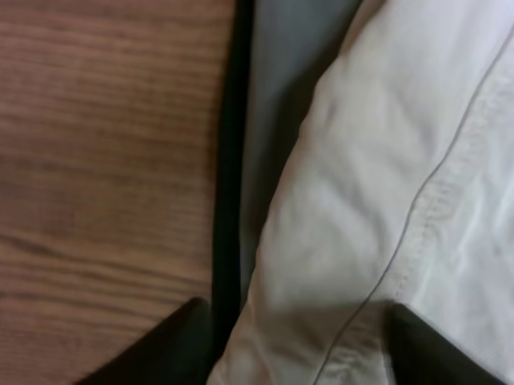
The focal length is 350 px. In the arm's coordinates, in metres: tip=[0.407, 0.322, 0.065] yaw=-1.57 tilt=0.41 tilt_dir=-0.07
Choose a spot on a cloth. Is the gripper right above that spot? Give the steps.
Cloth: pixel (392, 214)
Where the gripper would land: (296, 307)
Gap right in the picture ≈ 0.027 m
Gap up in the picture ≈ 0.028 m
Picture right, in the arm's axes = (cos(yaw), sin(yaw)) = (cos(-1.57), sin(-1.57)) = (0.001, -1.000)
Picture up, in the arm's axes = (-sin(yaw), cos(yaw)) = (1.000, 0.001)
Move = gap right · picture right + gap up · picture up = 0.027 · (0.001, -1.000) + 0.028 · (1.000, 0.001) = (0.028, -0.027) m
New position = tip + move = (0.407, 0.322) + (0.028, -0.027) = (0.435, 0.295) m
Distance to move = √(0.028² + (-0.027)²) = 0.039 m
Lined up (within 0.02 m)? 0.039 ≥ 0.02, so no
